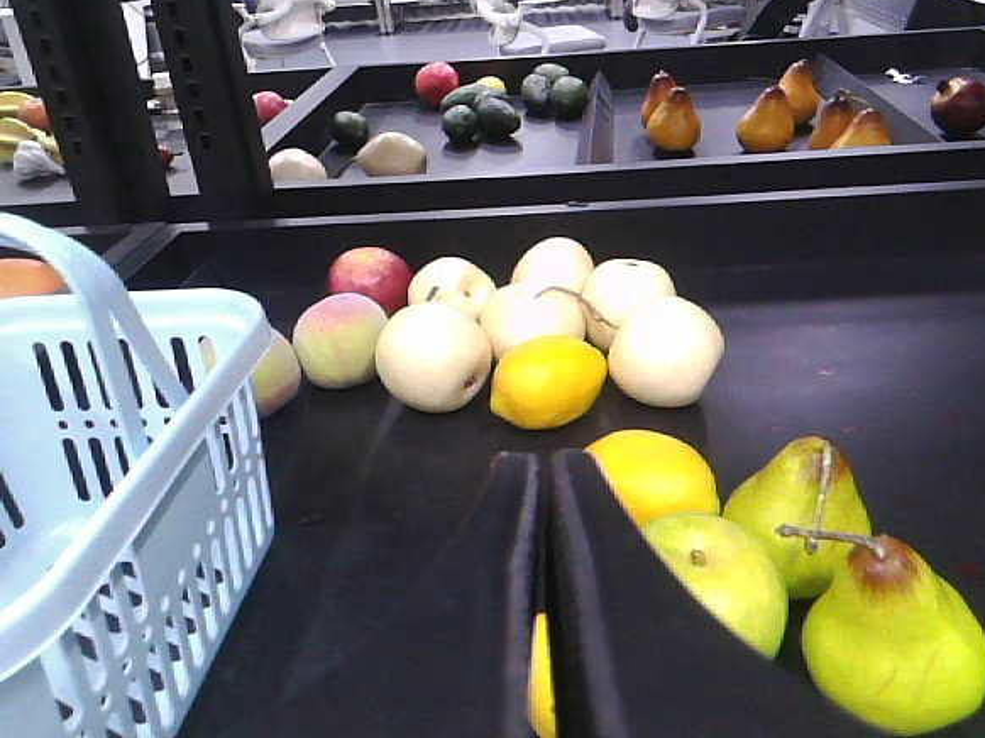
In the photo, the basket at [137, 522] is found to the left of the gripper.
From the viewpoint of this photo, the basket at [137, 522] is 32.2 cm away.
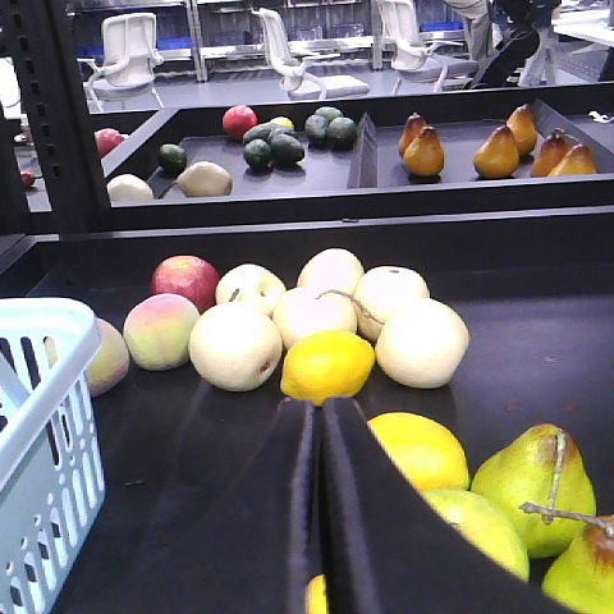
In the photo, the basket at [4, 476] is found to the left of the gripper.
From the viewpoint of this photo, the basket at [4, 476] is 30.5 cm away.
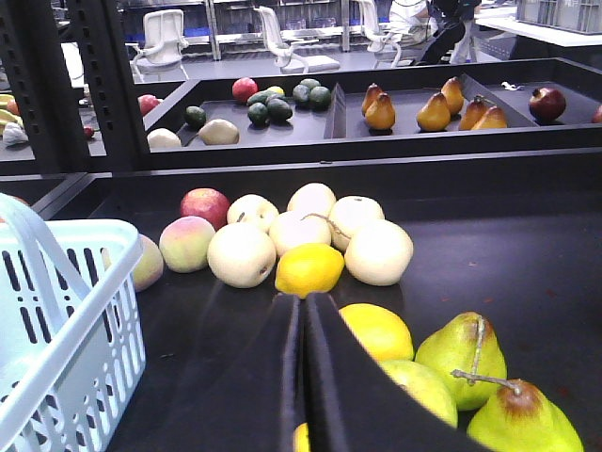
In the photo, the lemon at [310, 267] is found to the right of the gripper.
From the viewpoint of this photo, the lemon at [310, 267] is 54.3 cm away.
